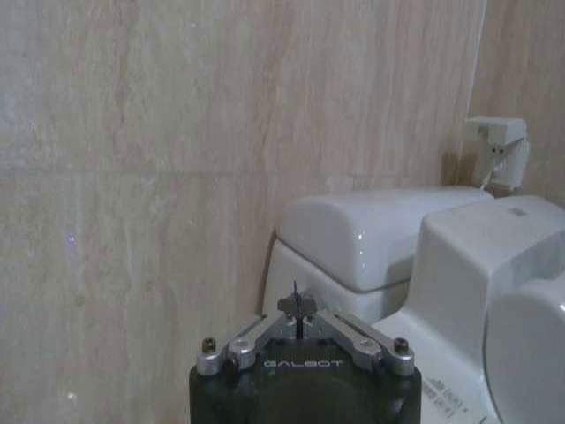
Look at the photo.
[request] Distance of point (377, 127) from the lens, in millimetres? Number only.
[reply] 532
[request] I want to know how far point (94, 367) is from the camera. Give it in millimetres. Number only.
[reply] 301
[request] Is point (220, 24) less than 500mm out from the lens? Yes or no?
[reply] Yes.
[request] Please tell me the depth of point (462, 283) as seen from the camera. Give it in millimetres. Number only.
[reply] 249
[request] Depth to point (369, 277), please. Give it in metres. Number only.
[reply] 0.317
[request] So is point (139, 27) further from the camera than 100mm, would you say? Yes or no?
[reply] Yes.
